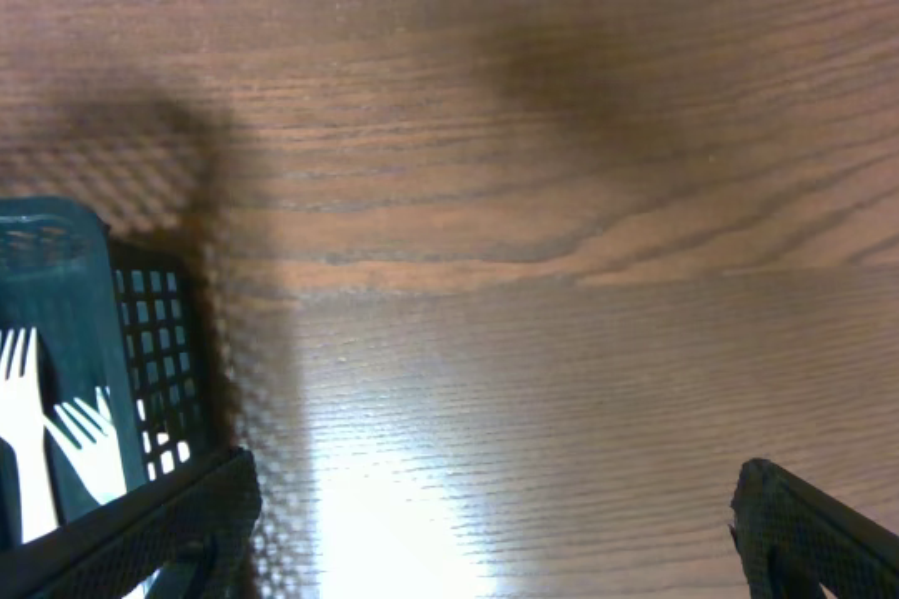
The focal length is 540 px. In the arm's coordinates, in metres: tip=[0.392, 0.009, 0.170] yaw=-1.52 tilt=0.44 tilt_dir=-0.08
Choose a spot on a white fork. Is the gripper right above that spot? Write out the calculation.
White fork: pixel (14, 413)
Spot straight below the gripper: (471, 369)
Gap right in the picture: about -0.215 m
Gap up in the picture: about -0.019 m
Picture right, in the arm's axes = (cos(yaw), sin(yaw)) = (cos(-1.52), sin(-1.52)) = (0.051, -0.999)
Picture up, in the arm's axes = (-sin(yaw), cos(yaw)) = (0.999, 0.051)
Move = gap right * picture right + gap up * picture up = -0.215 * (0.051, -0.999) + (-0.019) * (0.999, 0.051) = (-0.030, 0.214) m
Goal = tip + move = (0.392, 0.009) + (-0.030, 0.214) = (0.362, 0.223) m
Length of the move = sqrt((-0.030)^2 + 0.214^2) = 0.216 m
Lined up (within 0.02 m)? 0.216 >= 0.02, so no
